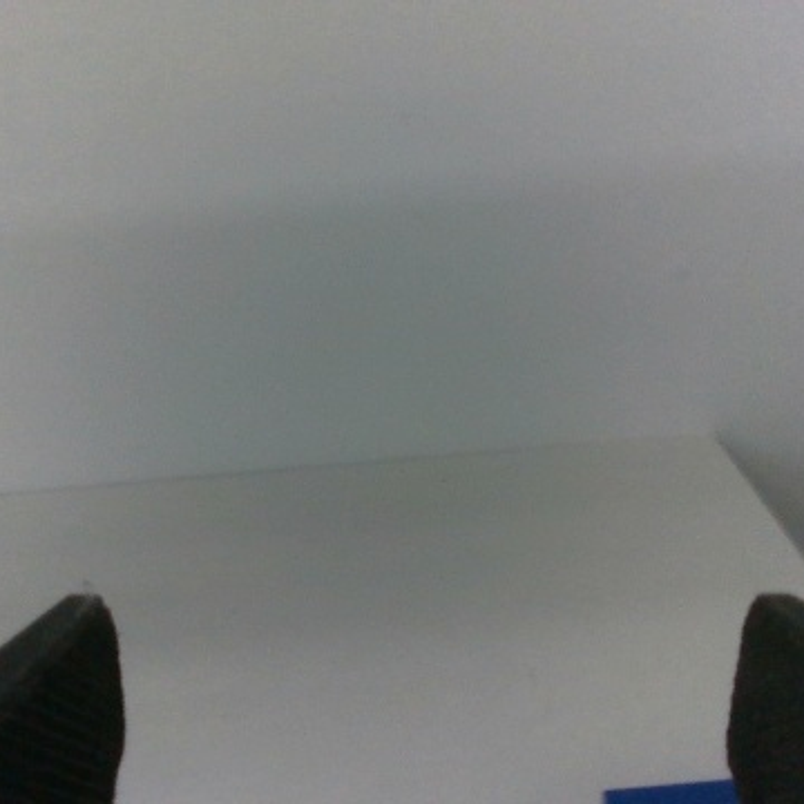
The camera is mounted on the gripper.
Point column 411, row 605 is 0.0 centimeters above the tabletop.
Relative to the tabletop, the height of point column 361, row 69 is 25.0 centimeters.
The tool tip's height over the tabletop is 22.7 centimeters.
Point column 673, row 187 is 16.6 centimeters above the tabletop.
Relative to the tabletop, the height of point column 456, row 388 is 4.6 centimeters.
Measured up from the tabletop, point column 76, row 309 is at 12.3 centimeters.
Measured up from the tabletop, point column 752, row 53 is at 23.8 centimeters.
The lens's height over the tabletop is 30.5 centimeters.
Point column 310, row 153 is 20.6 centimeters above the tabletop.
